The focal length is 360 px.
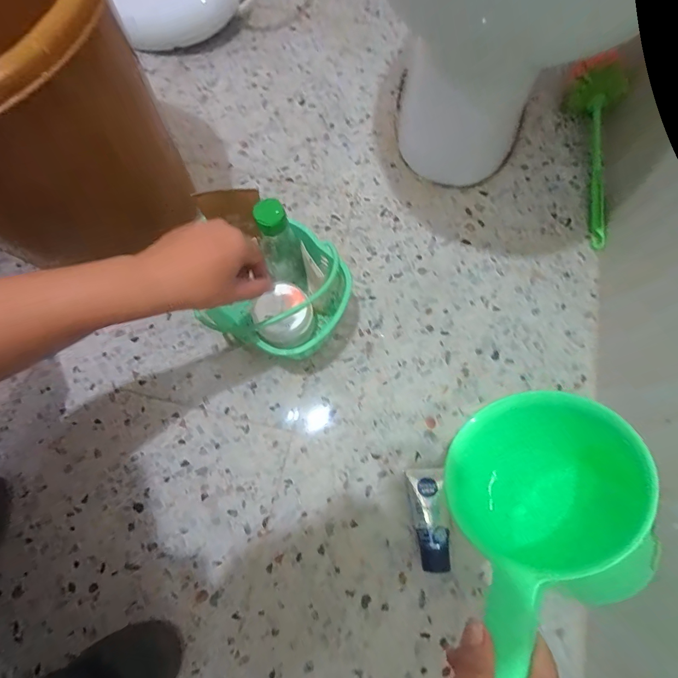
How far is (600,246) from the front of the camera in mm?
571

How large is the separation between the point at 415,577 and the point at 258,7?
1.006 m

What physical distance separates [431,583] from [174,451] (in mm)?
374

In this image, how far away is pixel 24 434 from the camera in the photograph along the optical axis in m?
0.512

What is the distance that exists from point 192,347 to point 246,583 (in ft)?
1.052

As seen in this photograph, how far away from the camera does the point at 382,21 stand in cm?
69.5

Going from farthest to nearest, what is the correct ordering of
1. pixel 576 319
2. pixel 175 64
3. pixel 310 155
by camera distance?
1. pixel 175 64
2. pixel 310 155
3. pixel 576 319

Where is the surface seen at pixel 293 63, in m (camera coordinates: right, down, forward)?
(-0.087, -0.526, 0.695)

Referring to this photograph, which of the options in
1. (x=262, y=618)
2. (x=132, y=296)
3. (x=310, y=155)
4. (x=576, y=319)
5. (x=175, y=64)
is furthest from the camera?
(x=175, y=64)

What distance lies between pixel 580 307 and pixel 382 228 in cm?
32.5

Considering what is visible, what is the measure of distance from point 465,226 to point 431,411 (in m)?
0.306

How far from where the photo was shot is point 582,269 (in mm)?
565

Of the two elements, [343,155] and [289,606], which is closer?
[289,606]

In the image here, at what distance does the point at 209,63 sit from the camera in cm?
69.2

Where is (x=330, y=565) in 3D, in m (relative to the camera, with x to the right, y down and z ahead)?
(-0.011, 0.286, 0.460)

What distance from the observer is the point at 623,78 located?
0.586 meters

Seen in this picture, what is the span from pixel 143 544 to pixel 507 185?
759 mm

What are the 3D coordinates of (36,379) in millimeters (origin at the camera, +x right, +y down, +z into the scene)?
(-438, 58, 529)

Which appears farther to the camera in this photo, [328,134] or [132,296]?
[328,134]

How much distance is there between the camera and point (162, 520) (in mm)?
477

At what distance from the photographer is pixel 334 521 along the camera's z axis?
475 millimetres

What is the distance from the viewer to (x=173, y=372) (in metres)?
0.531

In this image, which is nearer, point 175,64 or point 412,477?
point 412,477
